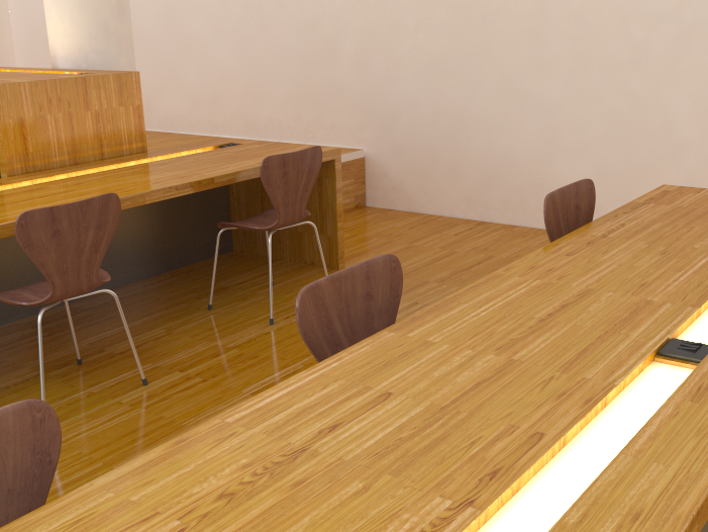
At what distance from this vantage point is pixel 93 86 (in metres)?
4.10

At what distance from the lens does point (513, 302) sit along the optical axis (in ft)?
6.65

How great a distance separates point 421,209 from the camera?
18.6 ft

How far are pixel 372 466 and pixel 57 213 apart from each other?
5.87 ft

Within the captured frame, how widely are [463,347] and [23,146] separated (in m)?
2.73

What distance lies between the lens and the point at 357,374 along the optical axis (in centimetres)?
166

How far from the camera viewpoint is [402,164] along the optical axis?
567 centimetres

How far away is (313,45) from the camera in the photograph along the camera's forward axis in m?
5.87

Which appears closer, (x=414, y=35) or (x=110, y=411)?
(x=110, y=411)

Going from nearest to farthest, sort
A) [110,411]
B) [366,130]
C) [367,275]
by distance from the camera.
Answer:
[367,275] < [110,411] < [366,130]

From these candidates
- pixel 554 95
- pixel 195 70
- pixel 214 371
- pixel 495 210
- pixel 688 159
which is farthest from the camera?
pixel 195 70

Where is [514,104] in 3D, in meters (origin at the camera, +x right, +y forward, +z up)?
(0.92, 5.11, 0.92)

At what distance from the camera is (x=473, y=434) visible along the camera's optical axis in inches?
55.5

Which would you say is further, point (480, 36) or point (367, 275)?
point (480, 36)

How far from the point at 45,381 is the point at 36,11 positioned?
514 cm

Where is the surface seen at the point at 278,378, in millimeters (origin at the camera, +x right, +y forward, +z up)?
(-269, 3187, -401)

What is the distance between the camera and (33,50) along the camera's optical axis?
7.62 metres

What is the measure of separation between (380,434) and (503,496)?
0.25 m

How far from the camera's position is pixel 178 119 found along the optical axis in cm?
679

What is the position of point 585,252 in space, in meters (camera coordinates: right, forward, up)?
(0.63, 2.42, 0.04)

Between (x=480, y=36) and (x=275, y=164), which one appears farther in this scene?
(x=480, y=36)

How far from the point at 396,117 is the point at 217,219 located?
146 centimetres

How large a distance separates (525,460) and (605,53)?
3.84m
